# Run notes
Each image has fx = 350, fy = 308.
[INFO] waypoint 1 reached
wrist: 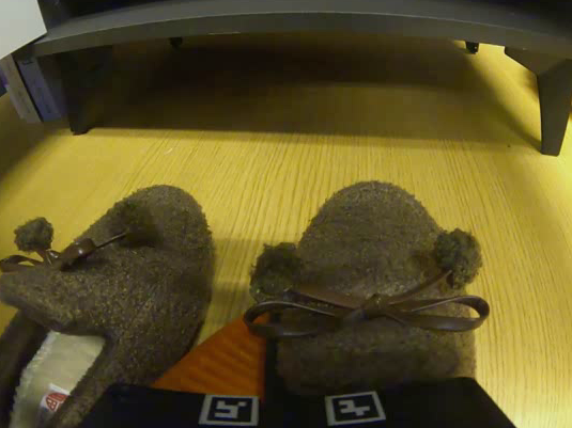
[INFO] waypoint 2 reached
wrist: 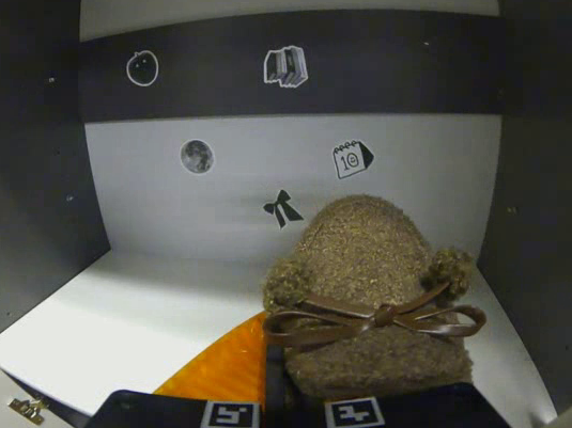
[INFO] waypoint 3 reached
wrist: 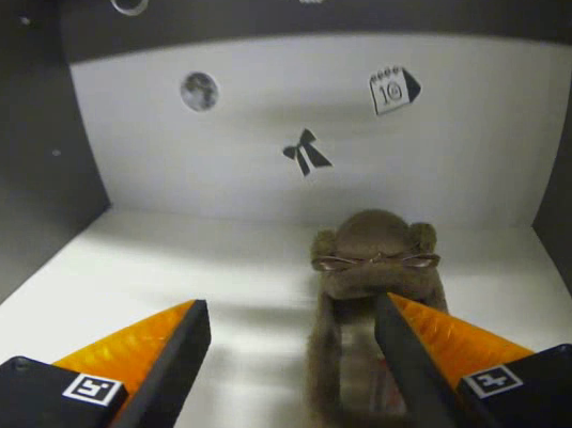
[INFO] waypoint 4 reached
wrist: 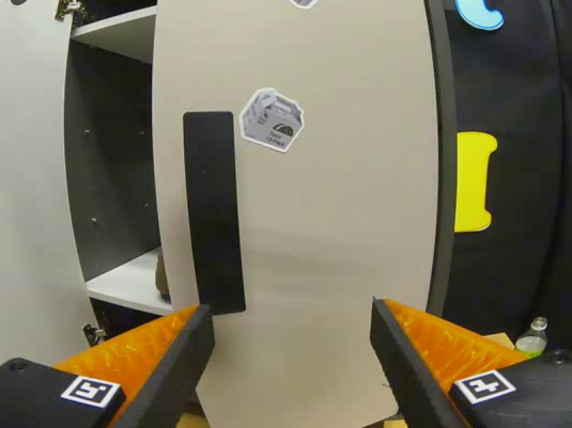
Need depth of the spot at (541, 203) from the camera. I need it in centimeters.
86.5 centimeters.
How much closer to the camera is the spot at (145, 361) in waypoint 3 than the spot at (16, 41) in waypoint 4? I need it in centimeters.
18.9 centimeters.
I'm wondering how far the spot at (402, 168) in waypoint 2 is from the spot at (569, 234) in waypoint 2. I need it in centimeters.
18.8 centimeters.
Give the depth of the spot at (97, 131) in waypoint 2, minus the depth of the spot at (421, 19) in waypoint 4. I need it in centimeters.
9.9 centimeters.
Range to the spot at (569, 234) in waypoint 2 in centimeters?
19.0 centimeters.
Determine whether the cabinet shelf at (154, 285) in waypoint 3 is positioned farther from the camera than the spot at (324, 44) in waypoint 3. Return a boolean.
True
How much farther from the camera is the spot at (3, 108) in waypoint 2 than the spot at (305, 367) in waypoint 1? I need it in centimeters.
13.6 centimeters.
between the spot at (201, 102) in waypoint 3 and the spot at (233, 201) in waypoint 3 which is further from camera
The spot at (233, 201) in waypoint 3.
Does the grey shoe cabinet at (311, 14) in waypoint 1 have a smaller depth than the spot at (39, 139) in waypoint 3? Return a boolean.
True
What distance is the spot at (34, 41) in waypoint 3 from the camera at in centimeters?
22.4 centimeters.
